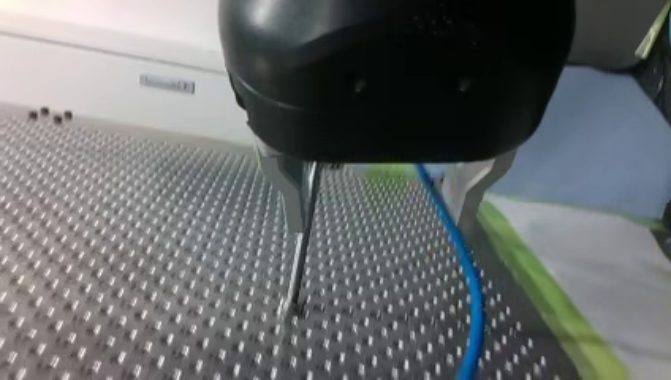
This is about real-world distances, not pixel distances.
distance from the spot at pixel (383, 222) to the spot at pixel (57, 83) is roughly 0.925 meters
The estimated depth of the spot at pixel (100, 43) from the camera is 1.065 meters.
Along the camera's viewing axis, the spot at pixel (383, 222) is 0.513 meters out.
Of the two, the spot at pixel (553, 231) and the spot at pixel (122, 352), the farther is the spot at pixel (553, 231).
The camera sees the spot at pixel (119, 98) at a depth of 1.096 meters.
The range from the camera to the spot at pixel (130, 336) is 0.276 meters.
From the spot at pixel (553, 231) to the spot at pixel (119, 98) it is 0.953 meters.
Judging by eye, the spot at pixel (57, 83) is 1.074 meters from the camera.
